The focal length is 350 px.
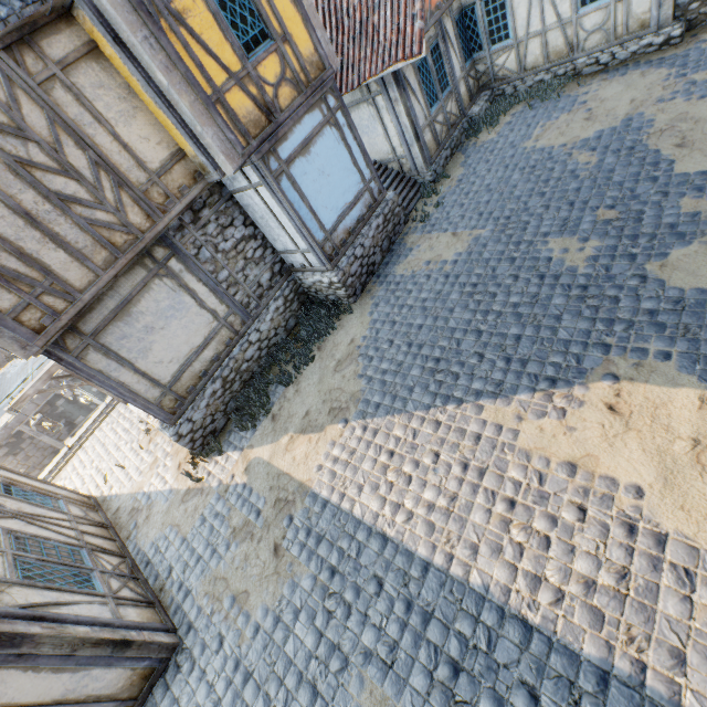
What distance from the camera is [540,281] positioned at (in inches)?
266

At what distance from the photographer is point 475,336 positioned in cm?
672

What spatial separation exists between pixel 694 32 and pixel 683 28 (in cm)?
44

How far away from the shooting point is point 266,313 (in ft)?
30.2

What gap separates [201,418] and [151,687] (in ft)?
15.2

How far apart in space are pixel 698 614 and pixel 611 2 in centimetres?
1359

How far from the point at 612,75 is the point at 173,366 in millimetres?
13899

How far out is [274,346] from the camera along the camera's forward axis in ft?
31.2

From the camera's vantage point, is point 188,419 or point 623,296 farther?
point 188,419

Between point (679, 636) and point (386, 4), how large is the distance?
40.2ft

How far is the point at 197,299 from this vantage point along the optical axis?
798 cm

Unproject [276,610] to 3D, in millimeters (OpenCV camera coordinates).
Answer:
(-1178, 3939, 5422)

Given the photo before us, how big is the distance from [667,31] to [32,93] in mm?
14220

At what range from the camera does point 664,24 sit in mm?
9250

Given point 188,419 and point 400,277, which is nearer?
point 188,419

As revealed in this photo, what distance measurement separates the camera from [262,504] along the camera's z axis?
6.77 metres

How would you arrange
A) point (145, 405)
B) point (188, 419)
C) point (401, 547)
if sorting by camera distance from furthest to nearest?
point (188, 419)
point (145, 405)
point (401, 547)

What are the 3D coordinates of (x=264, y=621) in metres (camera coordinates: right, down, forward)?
(-1.36, 4.10, 5.41)

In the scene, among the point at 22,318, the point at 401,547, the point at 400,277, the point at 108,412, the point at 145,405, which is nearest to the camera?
the point at 401,547

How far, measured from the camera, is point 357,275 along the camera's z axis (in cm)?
911

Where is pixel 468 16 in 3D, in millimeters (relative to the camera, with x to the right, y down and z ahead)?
(3582, -10472, 10969)

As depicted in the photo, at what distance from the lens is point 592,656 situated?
3.60 meters

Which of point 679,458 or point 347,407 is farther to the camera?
point 347,407
